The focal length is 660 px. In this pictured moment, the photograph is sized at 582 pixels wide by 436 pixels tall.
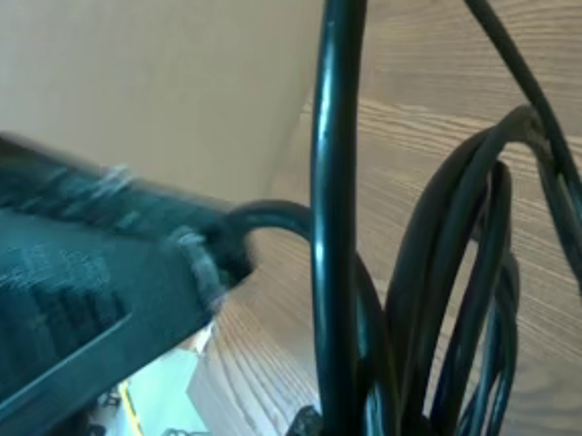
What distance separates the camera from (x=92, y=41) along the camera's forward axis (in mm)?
769

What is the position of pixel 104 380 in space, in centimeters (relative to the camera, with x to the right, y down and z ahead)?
(-3.4, 3.0, 13.0)

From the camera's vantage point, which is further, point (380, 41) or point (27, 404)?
point (380, 41)

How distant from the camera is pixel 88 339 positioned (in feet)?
0.430

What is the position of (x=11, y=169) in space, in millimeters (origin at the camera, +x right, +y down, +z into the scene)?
(-60, -11, 152)

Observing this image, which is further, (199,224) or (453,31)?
(453,31)

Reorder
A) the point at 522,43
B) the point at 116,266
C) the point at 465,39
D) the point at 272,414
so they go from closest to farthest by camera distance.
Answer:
the point at 116,266 → the point at 522,43 → the point at 465,39 → the point at 272,414

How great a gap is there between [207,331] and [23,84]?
0.377m

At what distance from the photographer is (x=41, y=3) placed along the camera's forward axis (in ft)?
2.423

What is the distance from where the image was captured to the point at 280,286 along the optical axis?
769mm

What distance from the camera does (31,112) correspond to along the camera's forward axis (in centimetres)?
76.0

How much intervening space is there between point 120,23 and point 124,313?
2.337 feet

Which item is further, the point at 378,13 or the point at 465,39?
the point at 378,13

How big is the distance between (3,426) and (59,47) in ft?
2.263

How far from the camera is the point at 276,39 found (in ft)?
2.812

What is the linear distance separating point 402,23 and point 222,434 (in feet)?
1.672

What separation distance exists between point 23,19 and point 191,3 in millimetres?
183

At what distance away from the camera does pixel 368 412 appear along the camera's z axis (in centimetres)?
8.0

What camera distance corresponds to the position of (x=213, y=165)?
33.87 inches

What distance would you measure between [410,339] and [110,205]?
0.076m

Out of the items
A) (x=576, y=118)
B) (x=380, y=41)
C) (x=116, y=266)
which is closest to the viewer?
(x=116, y=266)

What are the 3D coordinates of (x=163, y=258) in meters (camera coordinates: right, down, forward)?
(-0.022, 0.007, 0.123)

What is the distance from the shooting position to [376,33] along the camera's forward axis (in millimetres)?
766
